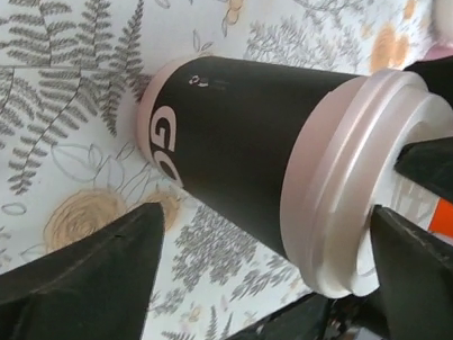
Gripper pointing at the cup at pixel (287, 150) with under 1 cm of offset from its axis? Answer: no
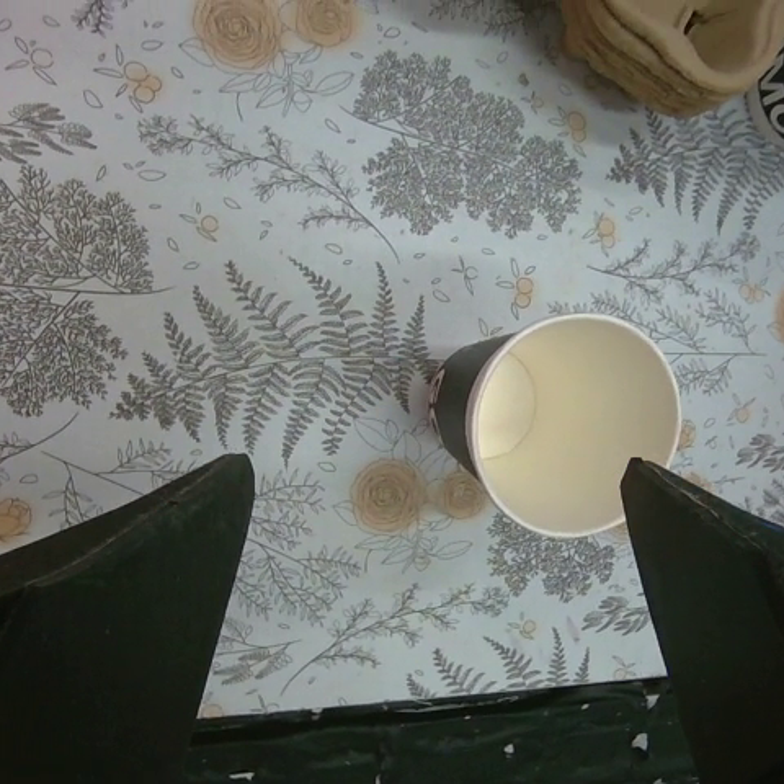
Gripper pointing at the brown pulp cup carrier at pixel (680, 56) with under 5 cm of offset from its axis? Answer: no
